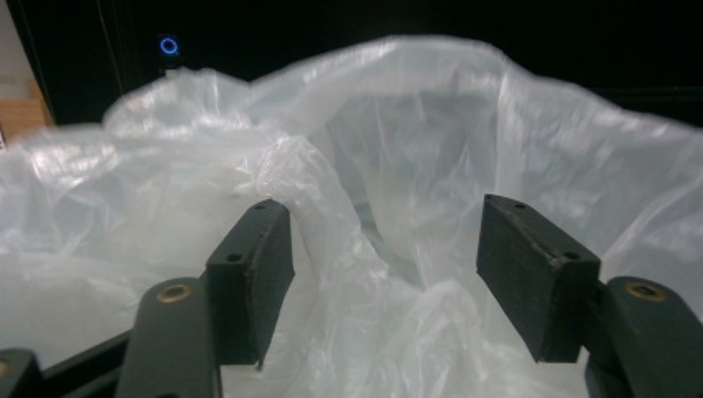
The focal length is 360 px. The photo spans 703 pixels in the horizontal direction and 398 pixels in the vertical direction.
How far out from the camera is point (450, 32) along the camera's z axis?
42.47 inches

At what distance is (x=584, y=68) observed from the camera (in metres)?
1.04

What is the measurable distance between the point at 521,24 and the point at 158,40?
4.152ft

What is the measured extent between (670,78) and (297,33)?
44.15 inches

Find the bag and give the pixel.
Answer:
(332, 216)

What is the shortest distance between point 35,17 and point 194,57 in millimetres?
453

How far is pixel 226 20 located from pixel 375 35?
1.813 ft

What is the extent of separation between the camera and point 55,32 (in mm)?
1138

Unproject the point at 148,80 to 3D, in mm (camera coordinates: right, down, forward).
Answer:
(-783, -458, 1376)

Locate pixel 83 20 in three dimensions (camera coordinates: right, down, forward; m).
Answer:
(-0.891, -0.594, 1.186)

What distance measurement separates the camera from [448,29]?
1.08 meters

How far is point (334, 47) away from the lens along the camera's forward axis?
1182 mm

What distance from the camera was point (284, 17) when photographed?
1210 millimetres

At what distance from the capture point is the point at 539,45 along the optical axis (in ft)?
3.42

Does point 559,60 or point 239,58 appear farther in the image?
point 239,58

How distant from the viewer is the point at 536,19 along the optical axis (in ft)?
3.36
